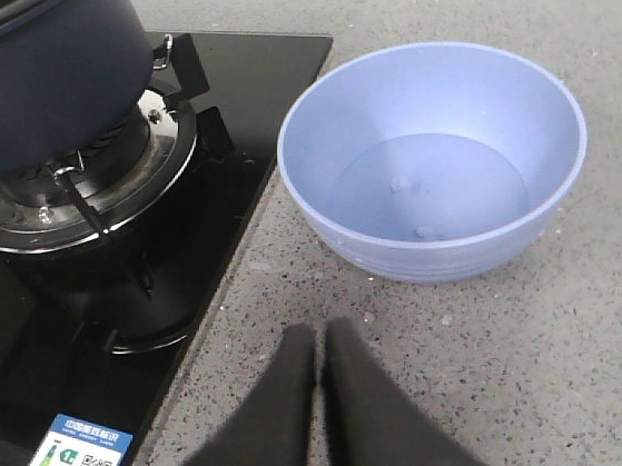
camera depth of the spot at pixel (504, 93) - 30 centimeters
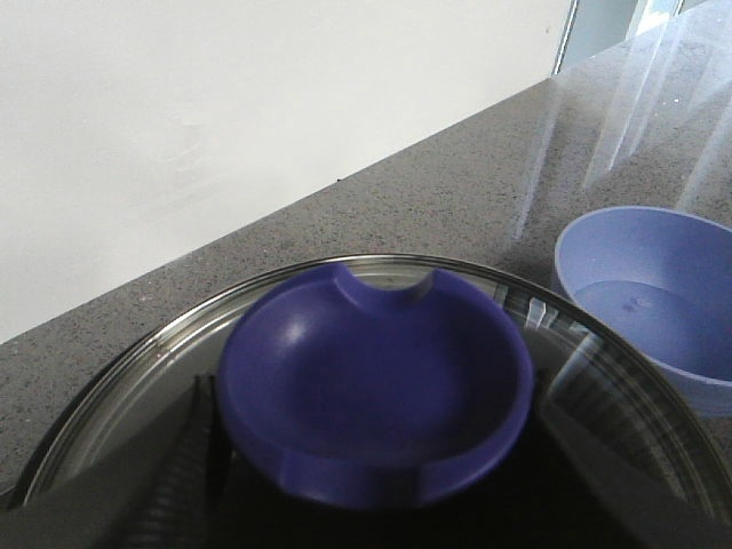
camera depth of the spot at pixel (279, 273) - 19 centimeters
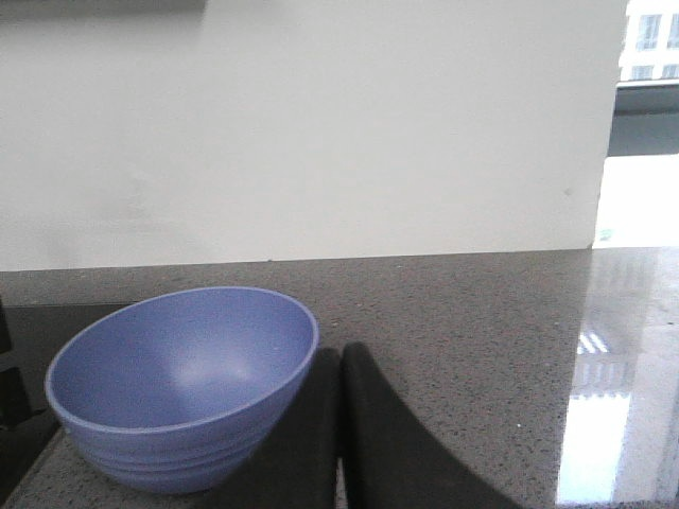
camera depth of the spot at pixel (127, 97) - 54 centimeters
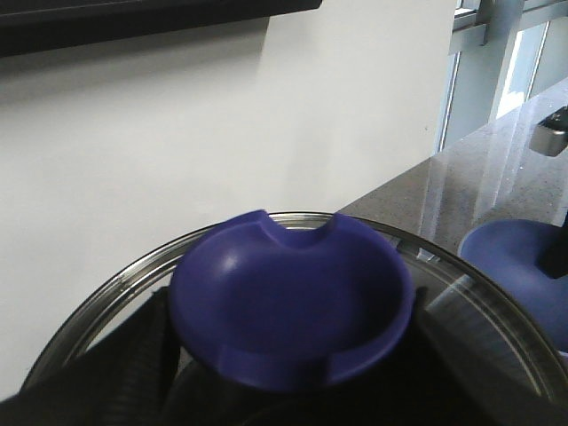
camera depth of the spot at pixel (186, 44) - 39 centimeters
